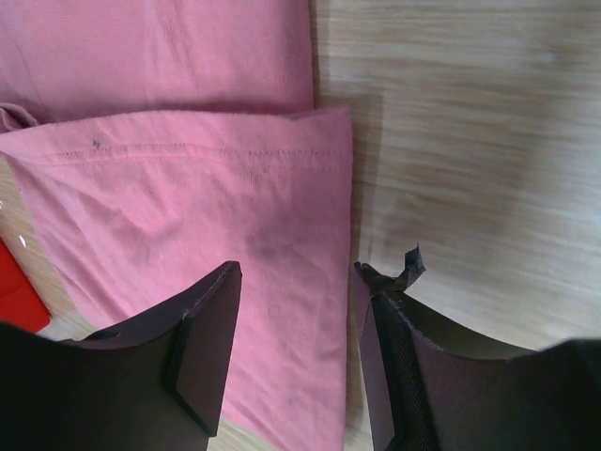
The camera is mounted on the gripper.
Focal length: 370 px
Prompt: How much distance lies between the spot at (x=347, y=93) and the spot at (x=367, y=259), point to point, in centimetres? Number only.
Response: 7.0

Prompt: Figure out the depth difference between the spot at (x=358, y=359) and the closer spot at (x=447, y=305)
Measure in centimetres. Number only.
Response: 4.1

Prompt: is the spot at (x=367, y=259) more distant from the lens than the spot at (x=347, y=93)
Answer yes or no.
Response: Yes

